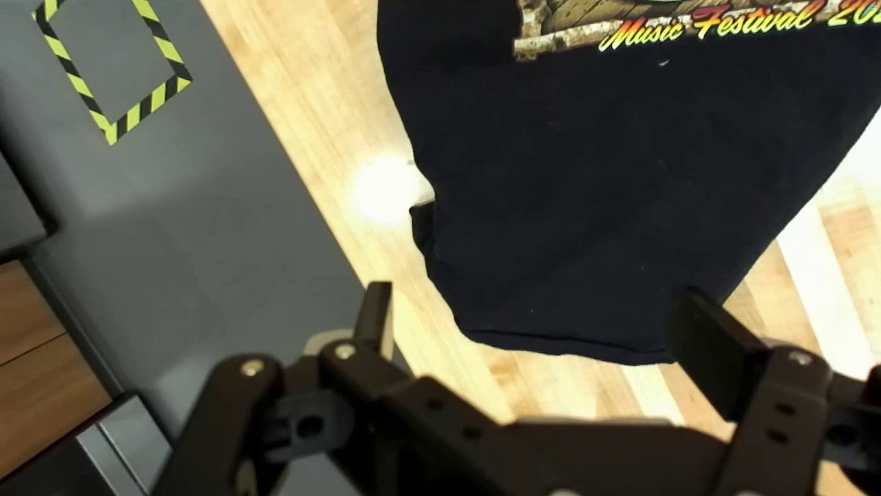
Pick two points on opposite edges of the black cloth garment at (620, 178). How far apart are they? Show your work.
Physical size ≈ 21.9 cm
Edge pixels: (607, 360), (630, 46)
Apparent size = √((630 − 607)² + (360 − 46)²) = 315 px
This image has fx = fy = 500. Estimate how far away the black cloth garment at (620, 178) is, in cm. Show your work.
Distance = focal length × physical size ÷ apparent size = 500 × 21.9 ÷ 315 = 34.8 cm
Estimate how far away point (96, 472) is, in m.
1.796
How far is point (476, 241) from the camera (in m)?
0.385
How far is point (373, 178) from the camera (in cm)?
41.3
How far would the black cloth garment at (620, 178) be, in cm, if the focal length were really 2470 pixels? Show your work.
Distance = focal length × physical size ÷ apparent size = 2470 × 21.9 ÷ 315 = 171.7 cm
